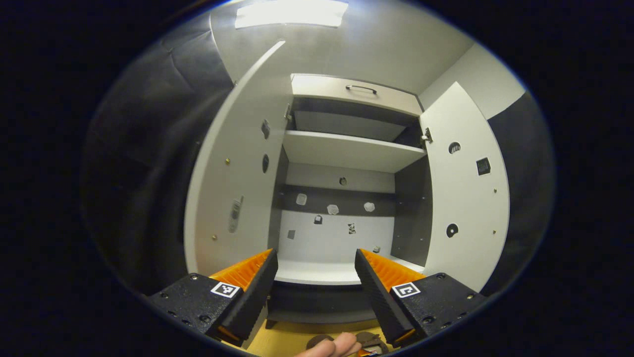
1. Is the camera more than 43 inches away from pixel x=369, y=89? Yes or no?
no
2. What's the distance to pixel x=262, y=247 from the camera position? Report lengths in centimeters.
29.9 centimeters
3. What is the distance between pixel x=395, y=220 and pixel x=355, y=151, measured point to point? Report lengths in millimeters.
379 millimeters
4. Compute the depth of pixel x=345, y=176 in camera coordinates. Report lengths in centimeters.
64.7 centimeters
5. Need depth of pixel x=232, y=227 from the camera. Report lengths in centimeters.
17.5 centimeters
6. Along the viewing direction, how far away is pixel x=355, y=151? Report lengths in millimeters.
499 millimeters
